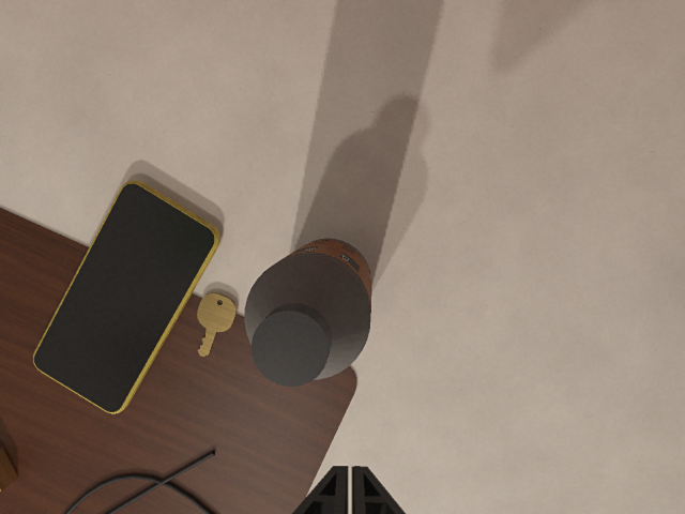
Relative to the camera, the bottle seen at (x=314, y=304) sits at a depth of 19.3 centimeters.
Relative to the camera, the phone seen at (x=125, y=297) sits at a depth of 32.6 centimeters.
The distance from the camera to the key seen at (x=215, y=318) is 32.8 centimeters.
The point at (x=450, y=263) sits 31.7 centimeters from the camera.
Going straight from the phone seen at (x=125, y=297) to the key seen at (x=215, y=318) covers 6.5 centimeters.
